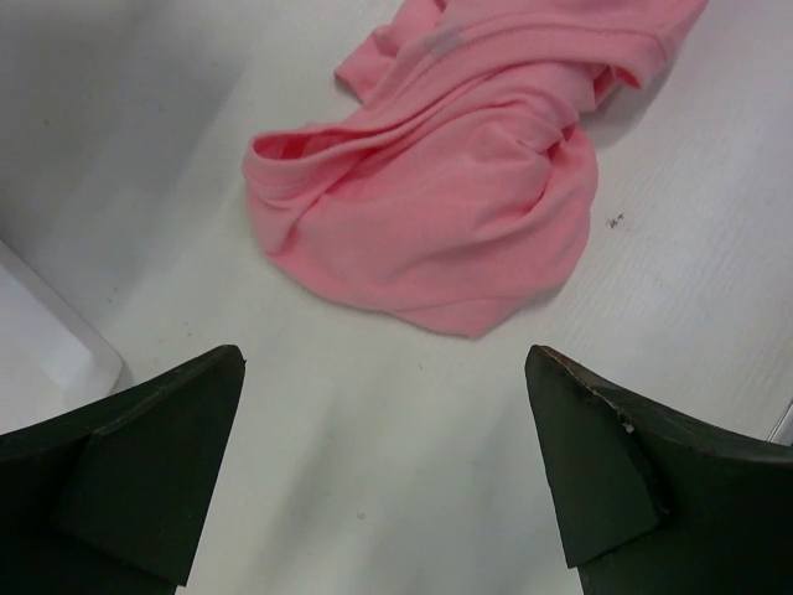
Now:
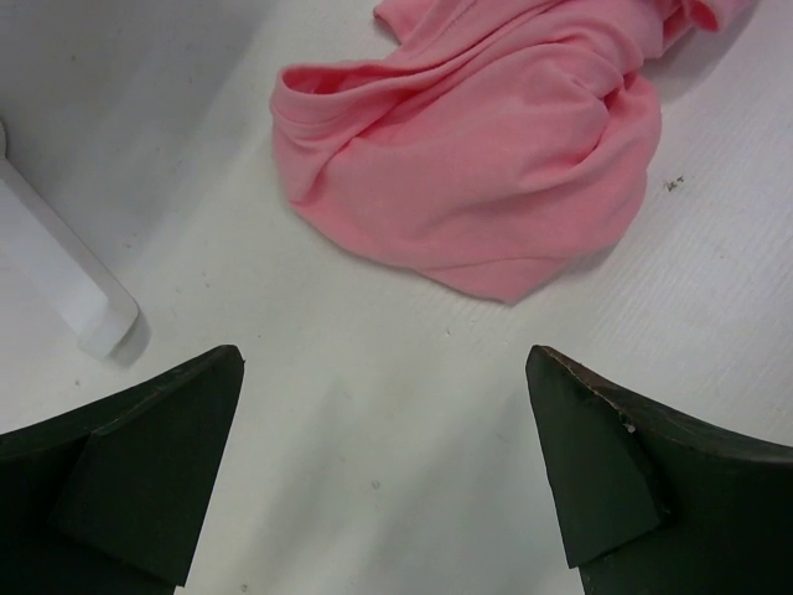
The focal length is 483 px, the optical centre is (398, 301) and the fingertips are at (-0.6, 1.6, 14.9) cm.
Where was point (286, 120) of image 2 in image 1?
[258, 183]
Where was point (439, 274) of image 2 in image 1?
[408, 315]
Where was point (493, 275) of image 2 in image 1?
[458, 314]
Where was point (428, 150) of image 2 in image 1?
[391, 206]
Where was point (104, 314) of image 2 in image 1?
[89, 368]
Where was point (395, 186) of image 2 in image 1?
[363, 238]
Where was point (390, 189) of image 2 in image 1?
[359, 241]
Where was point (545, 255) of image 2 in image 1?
[503, 295]
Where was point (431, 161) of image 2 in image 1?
[395, 216]
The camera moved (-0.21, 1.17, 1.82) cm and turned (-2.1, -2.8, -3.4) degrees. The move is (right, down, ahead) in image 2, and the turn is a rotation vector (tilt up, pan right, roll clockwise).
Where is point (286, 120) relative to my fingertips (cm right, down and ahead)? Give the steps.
Same point in image 1: (258, 183)
Lens distortion: small
Without the rotation = (258, 183) rotated by (2.1, 2.8, 3.4) degrees = (290, 158)
Shift in y = 158 − 120 = 38 px
Pixels from centre = 158 − 301 = -143 px
Depth = (focal length × move down − pixels from centre × move ahead) / shift = (483 × 1.17 − (-143) × 1.82) / 38 = (565.11 − (-260.26)) / 38 = 825.37 / 38 = 21.7 cm
Right of the camera = (x − centre x) × depth / focal length = (286 − 398) × 21.7 / 483 = -5.0 cm
Down from the camera = (y − centre y) × depth / focal length = (120 − 301) × 21.7 / 483 = -8.1 cm
Offset = (right, down, depth) − fingertips = (-5.0, -8.1, 21.7) − (-0.6, 1.6, 14.9) = (-4.4, -9.7, 6.8) cm
Between the fingers? no
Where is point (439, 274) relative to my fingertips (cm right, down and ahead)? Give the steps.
Same point in image 1: (408, 315)
Lens distortion: small
Without the rotation = (408, 315) rotated by (2.1, 2.8, 3.4) degrees = (431, 299)
Shift in y = 299 − 274 = 25 px
Pixels from centre = 299 − 301 = -2 px
Depth = (focal length × move down − pixels from centre × move ahead) / shift = (483 × 1.17 − (-2) × 1.82) / 25 = (565.11 − (-3.64)) / 25 = 568.75 / 25 = 22.8 cm
Right of the camera = (x − centre x) × depth / focal length = (439 − 398) × 22.8 / 483 = 1.9 cm
Down from the camera = (y − centre y) × depth / focal length = (274 − 301) × 22.8 / 483 = -1.3 cm
Offset = (right, down, depth) − fingertips = (1.9, -1.3, 22.8) − (-0.6, 1.6, 14.9) = (2.5, -2.9, 7.9) cm
Between the fingers? no
